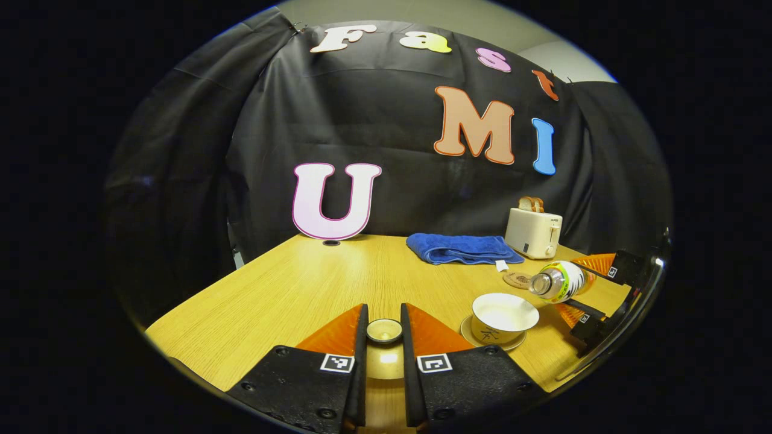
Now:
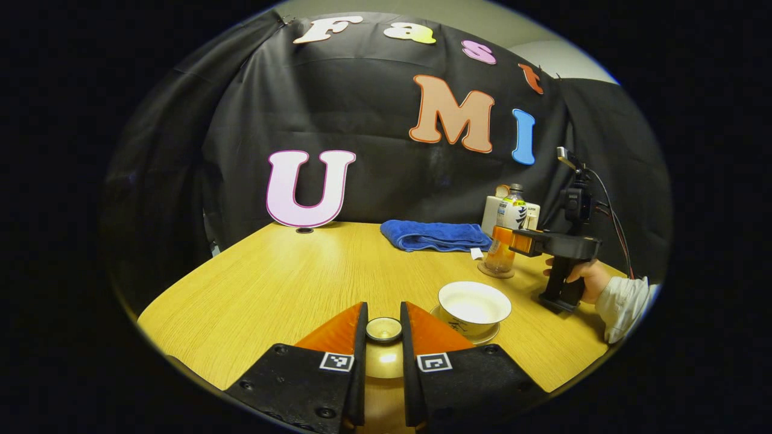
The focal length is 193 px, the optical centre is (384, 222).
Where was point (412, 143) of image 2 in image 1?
[437, 156]
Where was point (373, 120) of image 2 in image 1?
[397, 133]
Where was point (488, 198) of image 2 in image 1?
[512, 209]
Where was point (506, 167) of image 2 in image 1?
[527, 178]
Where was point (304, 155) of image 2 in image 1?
[329, 168]
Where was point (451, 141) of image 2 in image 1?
[474, 153]
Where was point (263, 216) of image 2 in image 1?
[290, 228]
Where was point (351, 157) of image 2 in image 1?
[377, 170]
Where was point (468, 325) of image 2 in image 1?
[499, 333]
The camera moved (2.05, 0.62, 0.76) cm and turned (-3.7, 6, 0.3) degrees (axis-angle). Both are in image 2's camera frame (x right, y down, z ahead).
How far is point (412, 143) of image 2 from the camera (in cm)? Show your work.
Same point in image 1: (437, 156)
Lens distortion: too large to triangulate
Depth by eye ≈ 60.2 cm
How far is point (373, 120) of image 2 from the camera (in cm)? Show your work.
Same point in image 1: (397, 133)
Lens distortion: too large to triangulate
Depth by eye ≈ 55.7 cm
